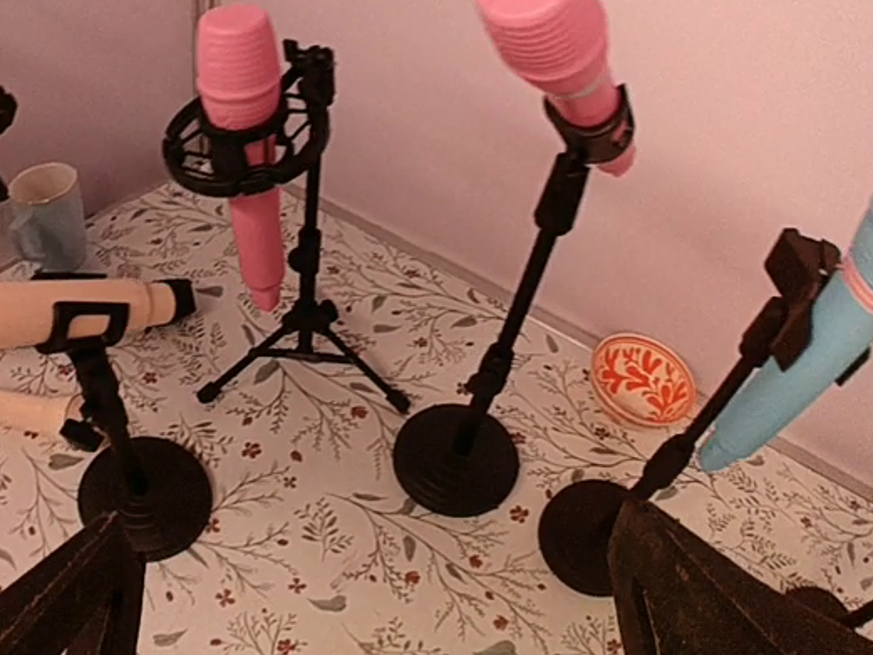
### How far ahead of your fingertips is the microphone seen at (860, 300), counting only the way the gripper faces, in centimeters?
Approximately 8.1cm.

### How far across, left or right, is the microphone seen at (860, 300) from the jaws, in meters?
Close to 0.194m right.

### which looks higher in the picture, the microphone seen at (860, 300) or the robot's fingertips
In the picture, the microphone seen at (860, 300) appears higher than the robot's fingertips.

